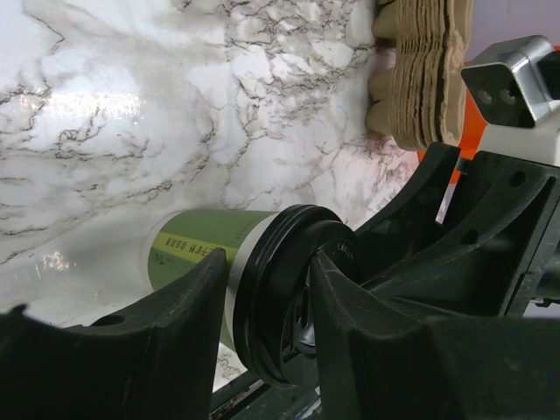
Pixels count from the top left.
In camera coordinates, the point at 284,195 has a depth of 31.7 centimeters.
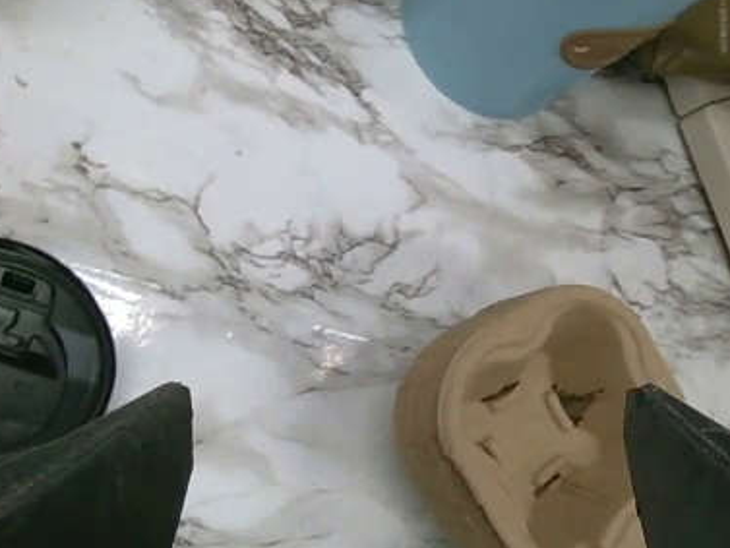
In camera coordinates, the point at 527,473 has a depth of 31.7 centimeters.
